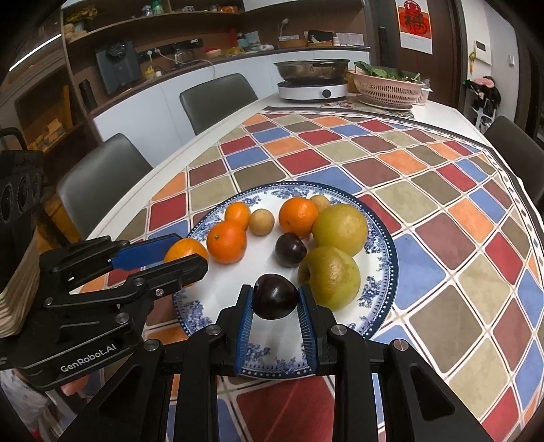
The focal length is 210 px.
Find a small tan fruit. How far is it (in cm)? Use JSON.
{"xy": [261, 220], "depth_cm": 20.9}
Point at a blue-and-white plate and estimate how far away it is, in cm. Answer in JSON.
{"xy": [274, 355], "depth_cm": 13.4}
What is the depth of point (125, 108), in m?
0.625
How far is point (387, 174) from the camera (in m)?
0.267
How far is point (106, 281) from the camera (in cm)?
21.9
